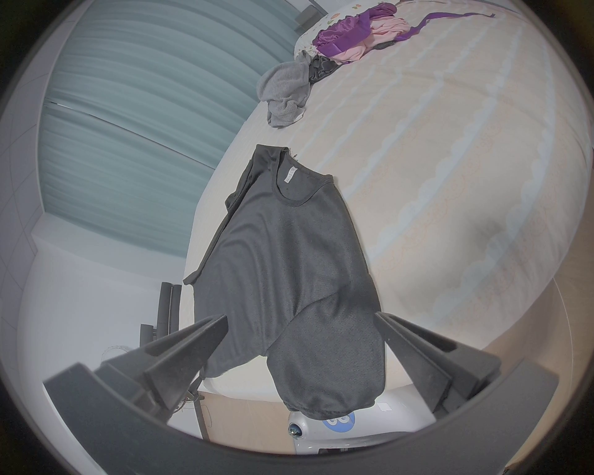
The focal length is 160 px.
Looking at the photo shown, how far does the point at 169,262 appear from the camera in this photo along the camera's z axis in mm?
2071

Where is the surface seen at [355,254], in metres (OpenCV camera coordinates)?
(0.057, 0.016, 0.149)

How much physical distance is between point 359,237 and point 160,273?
9.002ft

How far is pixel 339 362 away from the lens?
0.400ft

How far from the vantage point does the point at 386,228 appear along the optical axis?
14.0cm

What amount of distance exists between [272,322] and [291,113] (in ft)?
1.412

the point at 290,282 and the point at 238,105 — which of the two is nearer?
the point at 290,282

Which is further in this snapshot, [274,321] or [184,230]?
[184,230]

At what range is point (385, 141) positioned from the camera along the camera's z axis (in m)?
0.162

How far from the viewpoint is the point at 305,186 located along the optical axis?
0.237 m

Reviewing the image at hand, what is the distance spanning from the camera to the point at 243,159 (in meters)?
0.581

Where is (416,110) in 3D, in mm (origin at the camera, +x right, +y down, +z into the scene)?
(147, -156, 135)

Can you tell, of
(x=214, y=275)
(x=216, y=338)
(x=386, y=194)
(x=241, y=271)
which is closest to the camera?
(x=216, y=338)

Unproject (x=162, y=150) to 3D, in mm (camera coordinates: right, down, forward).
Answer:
(-1289, -839, 1135)

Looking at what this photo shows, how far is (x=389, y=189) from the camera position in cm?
14.8

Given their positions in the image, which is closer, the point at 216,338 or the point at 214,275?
the point at 216,338

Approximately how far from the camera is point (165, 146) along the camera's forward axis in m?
1.124

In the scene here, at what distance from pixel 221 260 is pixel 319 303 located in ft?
1.092

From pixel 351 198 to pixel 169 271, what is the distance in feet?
9.036

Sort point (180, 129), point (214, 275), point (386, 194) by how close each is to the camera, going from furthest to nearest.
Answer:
point (180, 129)
point (214, 275)
point (386, 194)

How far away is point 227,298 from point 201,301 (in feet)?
0.732

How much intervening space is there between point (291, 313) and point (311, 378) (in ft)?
0.251

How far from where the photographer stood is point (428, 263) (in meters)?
0.105
